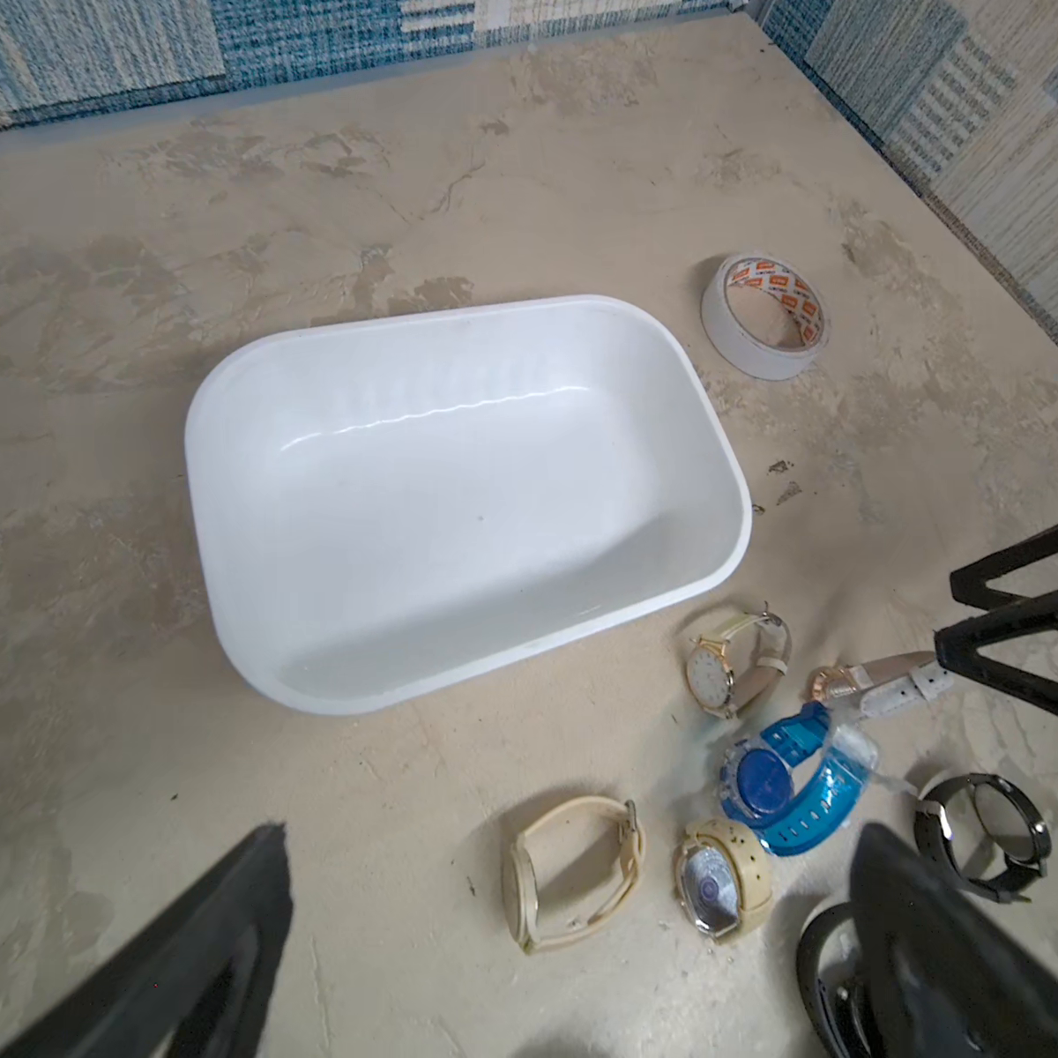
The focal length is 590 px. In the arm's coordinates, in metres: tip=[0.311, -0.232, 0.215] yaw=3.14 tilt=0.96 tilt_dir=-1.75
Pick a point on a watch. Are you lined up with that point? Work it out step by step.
Watch: at (722, 692)
Where the gripper would land, going straight down: (468, 840)
Error right in the image ≈ 0.121 m
Error up in the image ≈ 0.062 m
Image right, in the arm's axes = (cos(yaw), sin(yaw)) = (cos(3.14), sin(3.14)) = (-1.000, 0.002)
Image up, in the arm's axes = (-sin(yaw), cos(yaw)) = (-0.002, -1.000)
Move = error right × image right + error up × image up = 0.121 × (-1.000, 0.002) + 0.062 × (-0.002, -1.000) = (-0.121, -0.062) m
Target = tip + move = (0.311, -0.232) + (-0.121, -0.062) = (0.190, -0.294) m
Distance to move = √((-0.121)² + (-0.062)²) = 0.136 m
Lined up (within 0.02 m)? 0.136 ≥ 0.02, so no
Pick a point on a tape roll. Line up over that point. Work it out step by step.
Tape roll: at (752, 270)
Where the gripper would land, going straight down: (468, 840)
Error right in the image ≈ 0.177 m
Error up in the image ≈ 0.347 m
Image right, in the arm's axes = (cos(yaw), sin(yaw)) = (cos(3.14), sin(3.14)) = (-1.000, 0.002)
Image up, in the arm's axes = (-sin(yaw), cos(yaw)) = (-0.002, -1.000)
Move = error right × image right + error up × image up = 0.177 × (-1.000, 0.002) + 0.347 × (-0.002, -1.000) = (-0.178, -0.347) m
Target = tip + move = (0.311, -0.232) + (-0.178, -0.347) = (0.133, -0.579) m
Distance to move = √((-0.178)² + (-0.347)²) = 0.390 m
Lined up already (within 0.02 m)? 0.390 ≥ 0.02, so no
